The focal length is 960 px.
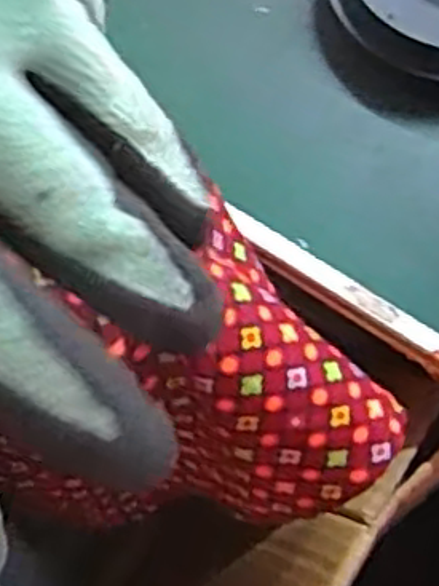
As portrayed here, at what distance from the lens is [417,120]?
42.2cm

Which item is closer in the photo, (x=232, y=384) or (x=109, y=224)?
(x=109, y=224)

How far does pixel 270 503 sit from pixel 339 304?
0.310ft

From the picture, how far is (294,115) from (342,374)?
0.468 feet

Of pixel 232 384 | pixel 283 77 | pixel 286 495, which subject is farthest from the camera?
pixel 283 77

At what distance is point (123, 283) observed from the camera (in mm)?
178

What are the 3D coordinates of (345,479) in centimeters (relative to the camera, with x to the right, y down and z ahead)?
(4.4, 6.5, 33.3)

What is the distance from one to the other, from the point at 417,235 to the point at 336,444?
116mm

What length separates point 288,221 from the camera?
40.4 cm

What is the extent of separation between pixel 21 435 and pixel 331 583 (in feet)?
0.863

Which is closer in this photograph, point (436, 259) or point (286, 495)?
point (286, 495)

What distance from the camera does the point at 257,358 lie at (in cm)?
30.9

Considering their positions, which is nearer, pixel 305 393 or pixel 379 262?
pixel 305 393

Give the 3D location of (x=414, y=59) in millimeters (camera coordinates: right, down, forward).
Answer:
(83, -100, 407)

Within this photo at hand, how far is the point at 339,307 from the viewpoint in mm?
402

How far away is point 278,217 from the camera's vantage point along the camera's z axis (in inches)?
15.94

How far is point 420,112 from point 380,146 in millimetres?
25

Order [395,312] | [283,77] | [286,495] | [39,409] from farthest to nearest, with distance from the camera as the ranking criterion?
[283,77] > [395,312] > [286,495] > [39,409]

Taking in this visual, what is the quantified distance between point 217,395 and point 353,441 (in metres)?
0.053

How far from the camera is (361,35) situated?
41.3 cm

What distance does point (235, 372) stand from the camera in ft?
1.007

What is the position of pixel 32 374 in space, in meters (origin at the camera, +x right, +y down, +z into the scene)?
(-0.030, 0.013, 0.153)

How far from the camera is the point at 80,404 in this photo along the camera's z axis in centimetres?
15.8
